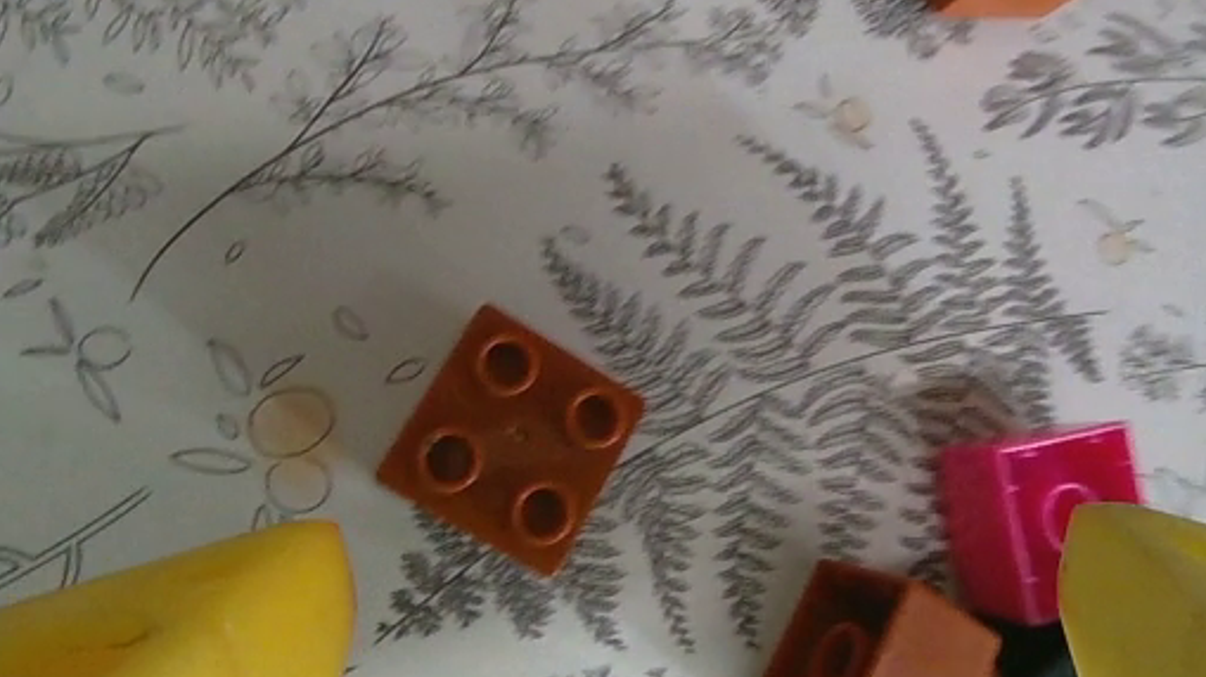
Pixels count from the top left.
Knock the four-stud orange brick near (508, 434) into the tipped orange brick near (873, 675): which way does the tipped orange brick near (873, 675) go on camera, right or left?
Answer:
right
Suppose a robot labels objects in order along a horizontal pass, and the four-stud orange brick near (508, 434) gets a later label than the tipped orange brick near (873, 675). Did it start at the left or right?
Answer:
right
